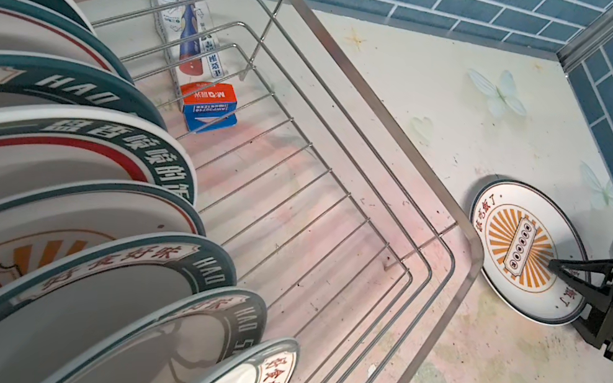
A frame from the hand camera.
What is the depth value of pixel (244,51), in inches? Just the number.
18.4
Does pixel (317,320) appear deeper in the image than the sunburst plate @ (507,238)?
No
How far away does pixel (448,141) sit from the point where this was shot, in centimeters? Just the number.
53.0
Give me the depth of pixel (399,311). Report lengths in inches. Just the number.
14.6
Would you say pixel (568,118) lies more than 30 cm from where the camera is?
Yes
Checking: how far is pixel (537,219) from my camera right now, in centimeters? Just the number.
50.6
